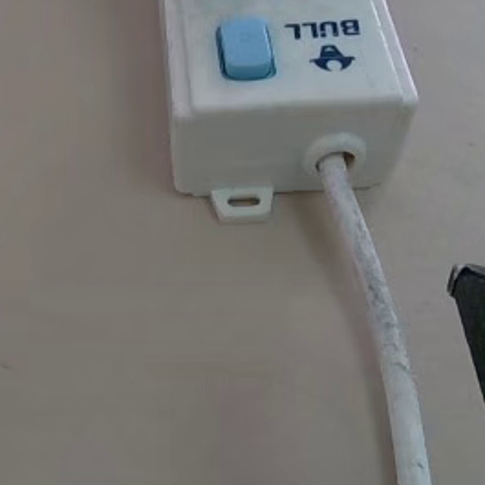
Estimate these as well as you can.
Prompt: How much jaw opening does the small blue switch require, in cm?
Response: 1.2 cm

